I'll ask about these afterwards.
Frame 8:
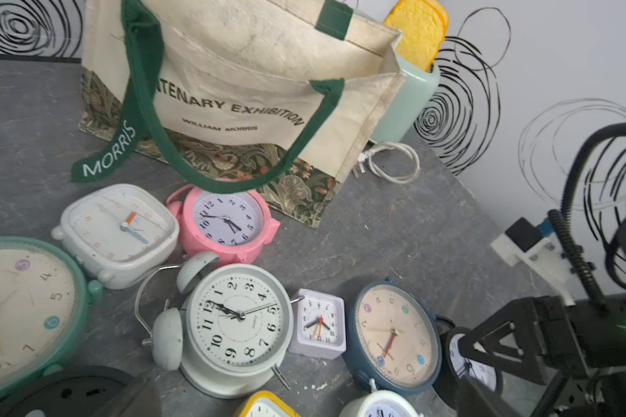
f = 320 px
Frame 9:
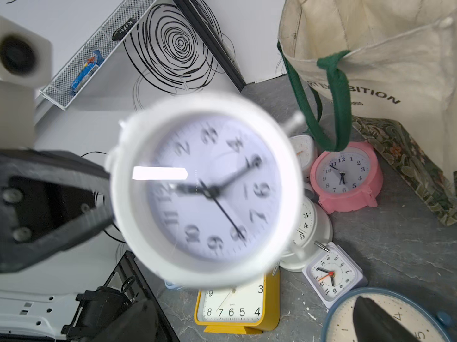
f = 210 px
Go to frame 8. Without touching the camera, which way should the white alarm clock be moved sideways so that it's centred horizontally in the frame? right
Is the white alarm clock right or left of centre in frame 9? right
